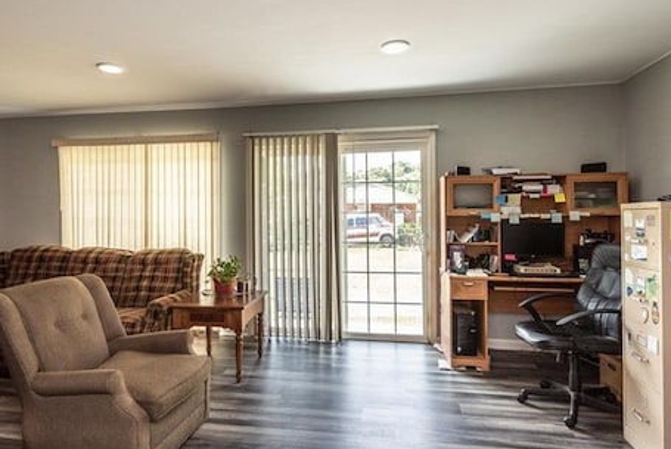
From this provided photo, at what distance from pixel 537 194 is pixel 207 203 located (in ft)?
10.8

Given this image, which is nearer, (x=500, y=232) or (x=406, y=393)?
(x=406, y=393)

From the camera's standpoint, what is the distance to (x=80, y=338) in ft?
7.54

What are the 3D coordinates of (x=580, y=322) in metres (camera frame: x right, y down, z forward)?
(1.87, 0.75, 3.27)

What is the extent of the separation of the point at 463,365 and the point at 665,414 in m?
1.56

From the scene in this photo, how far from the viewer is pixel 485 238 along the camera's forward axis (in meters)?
3.95

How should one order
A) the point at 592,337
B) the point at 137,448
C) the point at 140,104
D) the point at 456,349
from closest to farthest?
the point at 137,448, the point at 592,337, the point at 456,349, the point at 140,104

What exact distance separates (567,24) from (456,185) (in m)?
1.69

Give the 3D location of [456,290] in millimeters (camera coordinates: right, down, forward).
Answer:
(1035, 561, 3620)

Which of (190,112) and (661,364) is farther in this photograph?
(190,112)

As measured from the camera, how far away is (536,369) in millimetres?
3650

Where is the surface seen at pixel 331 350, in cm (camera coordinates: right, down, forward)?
(-5, 123, 407)

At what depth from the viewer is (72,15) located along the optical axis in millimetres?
2324

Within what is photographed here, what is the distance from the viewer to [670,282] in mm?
2163

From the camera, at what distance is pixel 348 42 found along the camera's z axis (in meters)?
2.81

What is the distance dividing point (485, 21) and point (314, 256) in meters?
2.64

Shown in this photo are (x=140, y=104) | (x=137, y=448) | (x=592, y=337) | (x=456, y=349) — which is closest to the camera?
(x=137, y=448)

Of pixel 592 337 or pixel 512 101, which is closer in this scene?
pixel 592 337

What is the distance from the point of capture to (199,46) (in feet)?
9.23

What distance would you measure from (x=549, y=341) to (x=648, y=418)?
24.2 inches

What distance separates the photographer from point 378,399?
302cm

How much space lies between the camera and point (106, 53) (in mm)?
2920

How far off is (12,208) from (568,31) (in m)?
5.90
